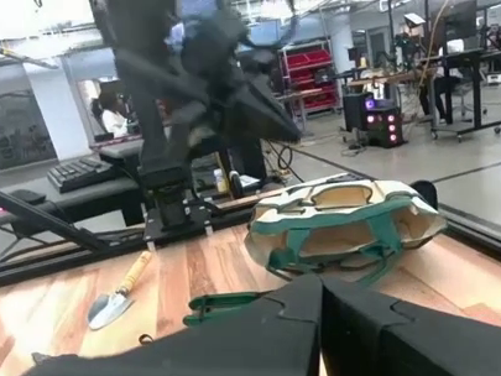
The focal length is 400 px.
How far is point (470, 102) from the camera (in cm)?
474.9
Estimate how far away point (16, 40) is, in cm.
425.6
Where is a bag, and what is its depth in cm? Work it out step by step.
Position in the image: (343, 229)
Edges: (248, 227), (445, 227)
Size in pixels = 445 - 248 = 197 px
Real size ≈ 23.0 cm
Distance = focal length × real size / size in pixels = 400 × 23.0 / 197 = 46.7 cm
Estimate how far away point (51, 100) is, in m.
4.320
